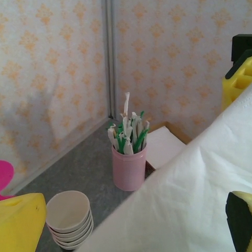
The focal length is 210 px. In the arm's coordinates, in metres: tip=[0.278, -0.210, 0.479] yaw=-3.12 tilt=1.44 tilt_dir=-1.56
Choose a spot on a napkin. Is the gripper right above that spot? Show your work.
Napkin: pixel (202, 179)
Spot straight below the gripper: (131, 250)
Gap right in the image ≈ 0.040 m
Gap up in the image ≈ 0.023 m
Image right, in the arm's axes = (cos(yaw), sin(yaw)) = (cos(-3.12), sin(-3.12)) = (-1.000, -0.022)
Image up, in the arm's axes = (-sin(yaw), cos(yaw)) = (0.022, -1.000)
Move = gap right * image right + gap up * image up = 0.040 * (-1.000, -0.022) + 0.023 * (0.022, -1.000) = (-0.039, -0.024) m
Goal = tip + move = (0.278, -0.210) + (-0.039, -0.024) = (0.239, -0.234) m
Length of the move = sqrt((-0.039)^2 + (-0.024)^2) = 0.046 m
Lined up (within 0.02 m)? 0.046 >= 0.02, so no
